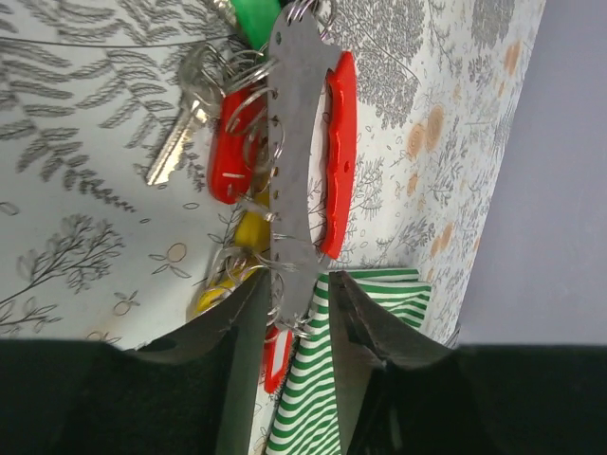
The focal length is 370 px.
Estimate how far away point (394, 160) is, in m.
0.277
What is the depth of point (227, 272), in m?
0.165
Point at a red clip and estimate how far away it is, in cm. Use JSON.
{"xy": [342, 81], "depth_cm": 18.0}
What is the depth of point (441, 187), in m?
0.391
